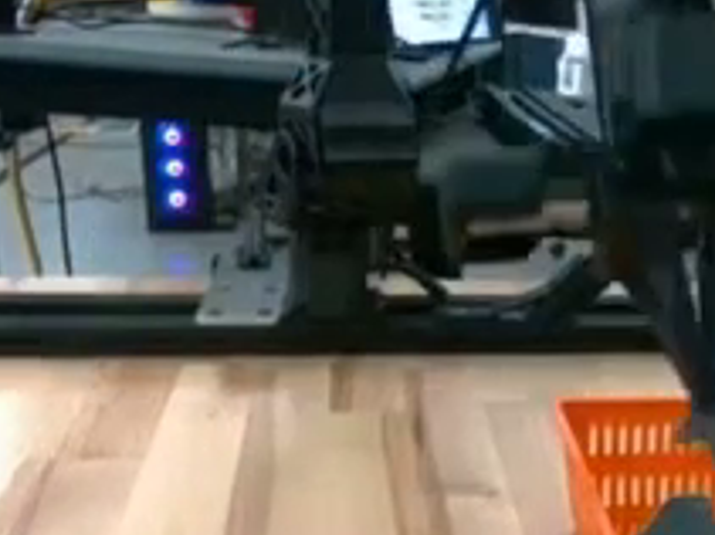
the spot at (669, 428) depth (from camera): 19.7 inches
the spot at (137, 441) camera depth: 23.1 inches
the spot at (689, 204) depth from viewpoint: 15.4 inches
